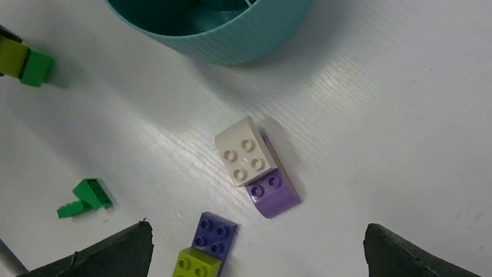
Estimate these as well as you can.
Would pulling the green brick at (39,63) toward the purple-and-lime lego at (215,233) mean dragging it to the left in the image?
A: no B: yes
Answer:
A
Sweeping upward from the bottom border of the picture, would the purple-and-lime lego at (215,233) be reached after the green brick at (39,63)?
A: yes B: no
Answer:
B
Where should a robot be, right or left of the green brick at (39,63), to pull it away from the side edge of the picture it's nearest?
A: right B: left
Answer:
A
With y pointing up, when moving the mouse from the purple-and-lime lego at (215,233) to the green brick at (39,63), is the vertical offset negative or positive?
A: negative B: positive
Answer:
B
